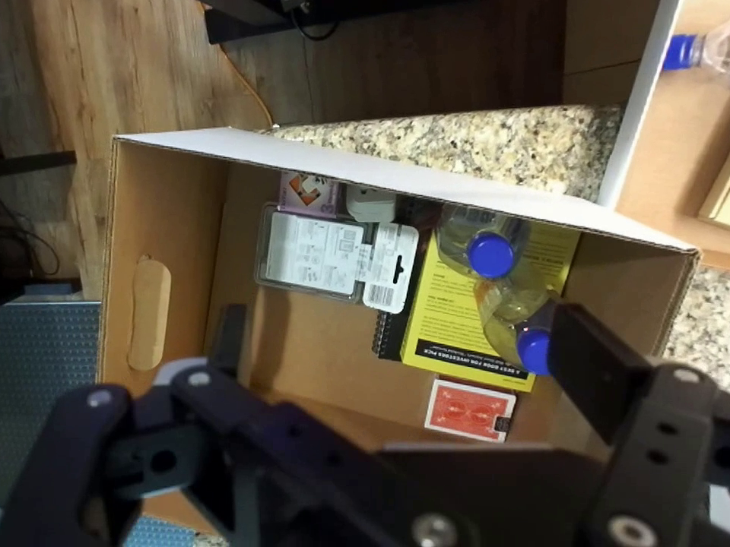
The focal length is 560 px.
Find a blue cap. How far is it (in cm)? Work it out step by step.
Pixel: (488, 249)
Edge pixels: (486, 231), (496, 277)
Size in the image = √((496 - 486)² + (277 - 231)²) = 47 px
True size ≈ 3.4 cm
Depth = focal length × true size / size in the image = 560 × 3.4 / 47 = 40.5 cm
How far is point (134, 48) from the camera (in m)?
1.476
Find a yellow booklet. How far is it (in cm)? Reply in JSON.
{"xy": [447, 348], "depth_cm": 60.5}
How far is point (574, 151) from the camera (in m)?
0.569
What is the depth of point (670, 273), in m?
0.359
